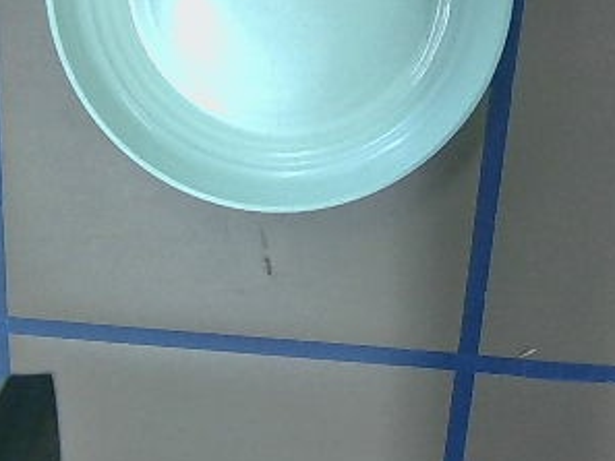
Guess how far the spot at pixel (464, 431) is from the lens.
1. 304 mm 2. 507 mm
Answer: 2
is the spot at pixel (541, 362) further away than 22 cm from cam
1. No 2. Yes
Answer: 2
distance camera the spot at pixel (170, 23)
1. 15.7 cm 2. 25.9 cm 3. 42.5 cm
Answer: 3
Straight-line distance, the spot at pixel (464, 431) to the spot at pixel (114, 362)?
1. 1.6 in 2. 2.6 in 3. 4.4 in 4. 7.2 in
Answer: 4
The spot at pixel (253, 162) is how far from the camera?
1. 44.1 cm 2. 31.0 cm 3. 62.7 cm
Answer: 1
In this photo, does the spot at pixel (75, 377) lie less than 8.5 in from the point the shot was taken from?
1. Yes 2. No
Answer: 2
